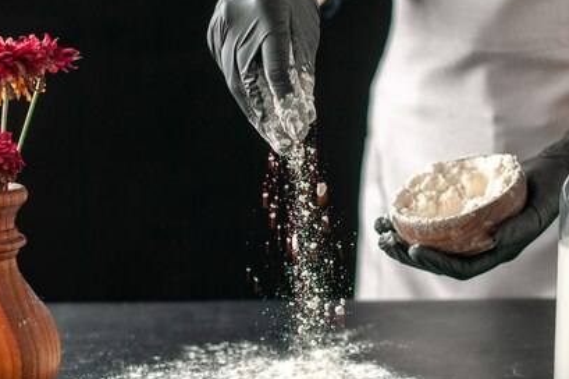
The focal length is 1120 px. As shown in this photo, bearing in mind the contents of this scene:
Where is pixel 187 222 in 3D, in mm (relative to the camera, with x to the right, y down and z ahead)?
(-226, 76, 2622)

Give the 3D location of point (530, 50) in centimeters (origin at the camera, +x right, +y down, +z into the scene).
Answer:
(40, -22, 180)

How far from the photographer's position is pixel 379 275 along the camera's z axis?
6.63ft

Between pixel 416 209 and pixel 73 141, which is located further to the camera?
pixel 73 141

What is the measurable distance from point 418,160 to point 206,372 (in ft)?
2.35

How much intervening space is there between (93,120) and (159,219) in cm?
27

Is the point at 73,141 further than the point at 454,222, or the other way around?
the point at 73,141

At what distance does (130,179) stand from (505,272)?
3.45ft

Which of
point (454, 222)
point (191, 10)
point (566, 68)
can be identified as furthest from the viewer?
point (191, 10)

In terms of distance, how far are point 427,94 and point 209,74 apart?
0.77 m

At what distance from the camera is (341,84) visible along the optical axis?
8.42ft

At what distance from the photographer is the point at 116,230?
104 inches

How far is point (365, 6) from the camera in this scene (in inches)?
101

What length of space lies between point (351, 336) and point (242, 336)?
5.7 inches

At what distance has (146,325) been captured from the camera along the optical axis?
156 centimetres

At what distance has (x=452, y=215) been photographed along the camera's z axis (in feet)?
4.28

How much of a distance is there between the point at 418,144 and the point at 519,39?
253mm

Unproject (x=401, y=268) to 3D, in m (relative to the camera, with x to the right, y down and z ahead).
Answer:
(0.21, 0.14, 1.97)

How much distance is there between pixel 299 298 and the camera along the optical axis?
1.48 metres

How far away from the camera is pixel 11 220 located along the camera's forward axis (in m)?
1.21

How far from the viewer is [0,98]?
1213 mm

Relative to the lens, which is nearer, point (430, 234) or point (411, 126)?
point (430, 234)

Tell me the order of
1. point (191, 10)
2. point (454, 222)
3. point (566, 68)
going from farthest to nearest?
1. point (191, 10)
2. point (566, 68)
3. point (454, 222)
